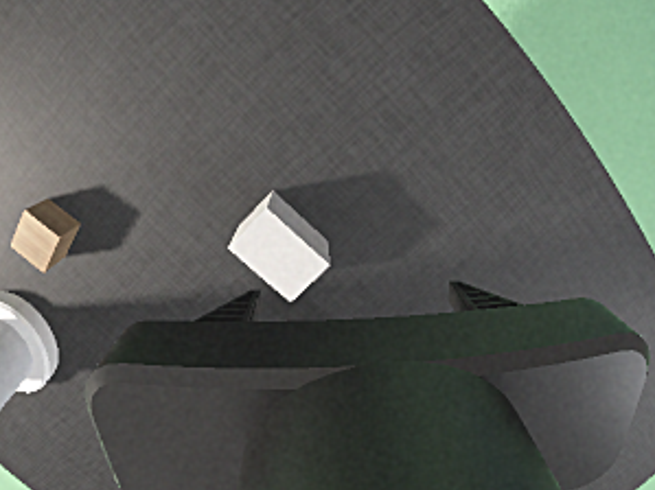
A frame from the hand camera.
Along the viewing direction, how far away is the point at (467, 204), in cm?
30.7 cm

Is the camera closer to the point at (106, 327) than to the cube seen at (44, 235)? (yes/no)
no

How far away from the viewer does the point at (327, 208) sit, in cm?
30.5 cm

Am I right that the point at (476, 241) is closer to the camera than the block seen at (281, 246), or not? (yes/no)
no

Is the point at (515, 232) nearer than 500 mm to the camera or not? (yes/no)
yes

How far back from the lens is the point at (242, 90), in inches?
10.9 in

